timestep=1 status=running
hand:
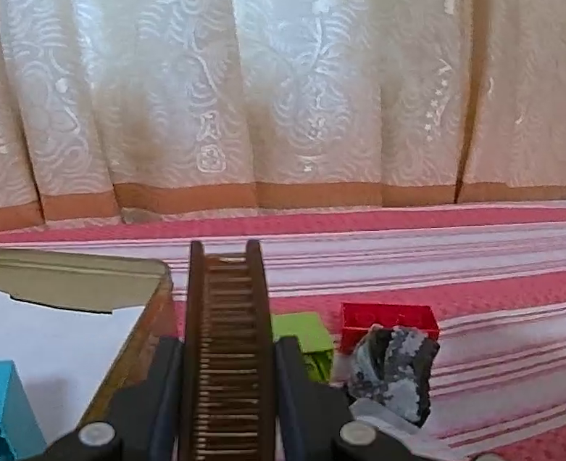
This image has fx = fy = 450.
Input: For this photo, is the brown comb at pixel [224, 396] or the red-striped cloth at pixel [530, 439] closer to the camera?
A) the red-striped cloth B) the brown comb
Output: B
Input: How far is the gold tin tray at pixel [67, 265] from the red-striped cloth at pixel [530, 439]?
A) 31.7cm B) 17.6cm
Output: A
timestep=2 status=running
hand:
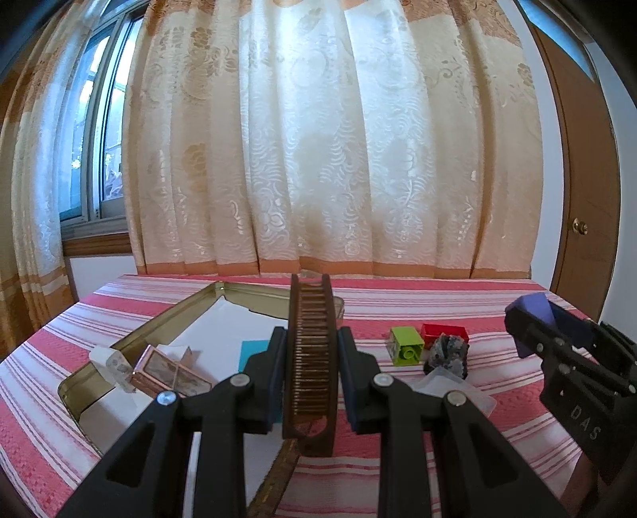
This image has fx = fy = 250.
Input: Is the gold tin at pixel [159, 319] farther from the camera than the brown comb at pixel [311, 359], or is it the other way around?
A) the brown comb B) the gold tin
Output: B
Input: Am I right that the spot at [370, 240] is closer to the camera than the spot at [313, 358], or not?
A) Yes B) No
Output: B
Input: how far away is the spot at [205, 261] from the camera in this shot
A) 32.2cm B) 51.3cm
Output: B
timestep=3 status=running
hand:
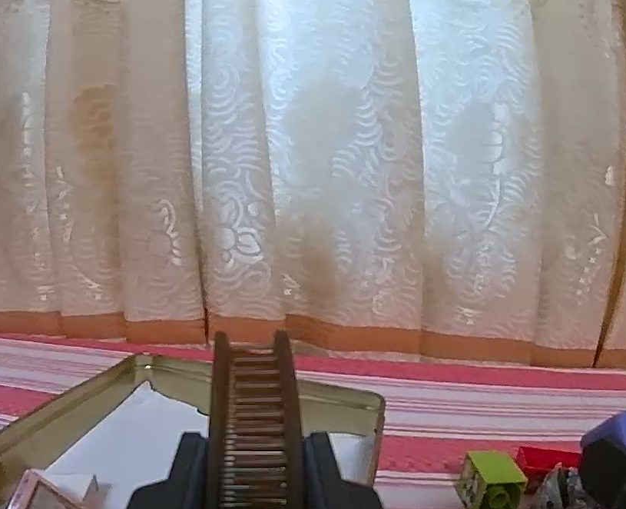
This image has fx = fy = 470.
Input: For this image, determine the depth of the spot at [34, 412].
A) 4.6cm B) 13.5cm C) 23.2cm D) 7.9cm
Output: C
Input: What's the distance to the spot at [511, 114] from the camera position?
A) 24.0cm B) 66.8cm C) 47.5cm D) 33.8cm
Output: C
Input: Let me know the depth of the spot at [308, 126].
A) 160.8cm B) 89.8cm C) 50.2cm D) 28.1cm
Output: C
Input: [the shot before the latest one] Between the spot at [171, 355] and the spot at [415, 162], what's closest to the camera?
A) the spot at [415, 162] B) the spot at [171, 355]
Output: B
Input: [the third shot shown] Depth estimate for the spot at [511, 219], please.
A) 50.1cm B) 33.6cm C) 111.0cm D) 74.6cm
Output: A
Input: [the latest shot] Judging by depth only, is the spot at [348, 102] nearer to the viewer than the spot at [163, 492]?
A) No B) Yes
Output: A
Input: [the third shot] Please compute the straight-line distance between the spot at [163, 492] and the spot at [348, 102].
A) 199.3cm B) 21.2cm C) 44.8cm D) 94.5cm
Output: C
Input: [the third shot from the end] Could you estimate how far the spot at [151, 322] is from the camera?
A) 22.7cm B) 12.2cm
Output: A
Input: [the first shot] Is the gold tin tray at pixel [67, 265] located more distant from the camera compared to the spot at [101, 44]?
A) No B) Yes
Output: A
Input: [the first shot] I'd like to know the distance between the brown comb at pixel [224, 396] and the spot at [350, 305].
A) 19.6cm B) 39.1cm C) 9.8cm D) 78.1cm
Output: A
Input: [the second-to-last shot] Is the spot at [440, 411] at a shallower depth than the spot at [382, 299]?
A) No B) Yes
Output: B
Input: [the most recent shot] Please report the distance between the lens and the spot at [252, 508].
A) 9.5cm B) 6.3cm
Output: A
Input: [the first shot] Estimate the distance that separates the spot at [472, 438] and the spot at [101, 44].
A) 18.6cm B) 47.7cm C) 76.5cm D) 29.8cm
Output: B
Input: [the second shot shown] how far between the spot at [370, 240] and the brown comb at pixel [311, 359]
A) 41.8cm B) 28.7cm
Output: A
